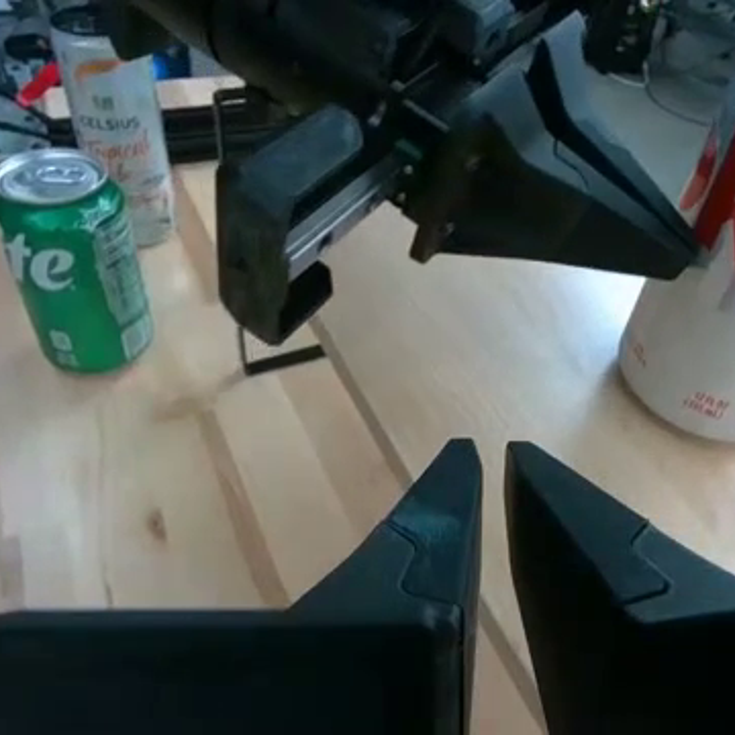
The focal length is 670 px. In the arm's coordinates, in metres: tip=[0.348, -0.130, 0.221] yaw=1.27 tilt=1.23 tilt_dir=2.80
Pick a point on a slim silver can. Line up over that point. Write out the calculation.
Slim silver can: at (109, 84)
Spot straight below the gripper: below the picture
Gap right in the picture: about -0.222 m
Gap up in the picture: about 0.364 m
Picture right, in the arm's axes = (cos(yaw), sin(yaw)) = (cos(1.27), sin(1.27)) = (0.296, 0.955)
Picture up, in the arm's axes = (-sin(yaw), cos(yaw)) = (-0.955, 0.296)
Move = gap right * picture right + gap up * picture up = -0.222 * (0.296, 0.955) + 0.364 * (-0.955, 0.296) = (-0.413, -0.104) m
Goal = tip + move = (0.348, -0.130) + (-0.413, -0.104) = (-0.065, -0.234) m
Length of the move = sqrt((-0.413)^2 + (-0.104)^2) = 0.426 m
Lined up already (within 0.02 m)? 0.426 >= 0.02, so no
